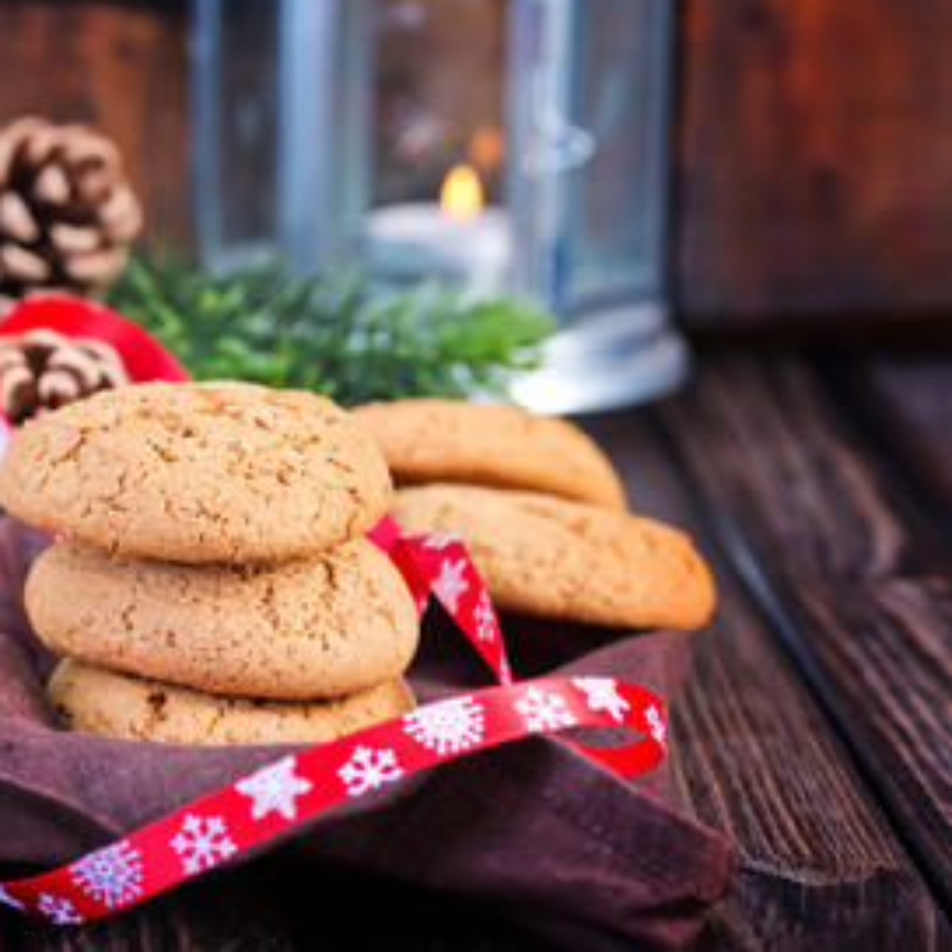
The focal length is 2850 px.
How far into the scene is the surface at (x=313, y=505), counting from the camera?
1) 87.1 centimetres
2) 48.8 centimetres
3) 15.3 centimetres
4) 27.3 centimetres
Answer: 2
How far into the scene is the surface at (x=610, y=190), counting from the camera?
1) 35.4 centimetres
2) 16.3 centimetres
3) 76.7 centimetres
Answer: 3
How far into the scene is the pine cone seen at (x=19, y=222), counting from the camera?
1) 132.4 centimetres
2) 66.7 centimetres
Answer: 2
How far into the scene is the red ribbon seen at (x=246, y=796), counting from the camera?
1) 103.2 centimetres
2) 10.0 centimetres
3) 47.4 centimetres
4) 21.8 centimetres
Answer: 3
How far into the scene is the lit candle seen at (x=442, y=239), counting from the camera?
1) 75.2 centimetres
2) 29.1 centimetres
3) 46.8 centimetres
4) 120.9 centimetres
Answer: 1
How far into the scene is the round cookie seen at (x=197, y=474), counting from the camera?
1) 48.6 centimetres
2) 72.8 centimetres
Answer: 1
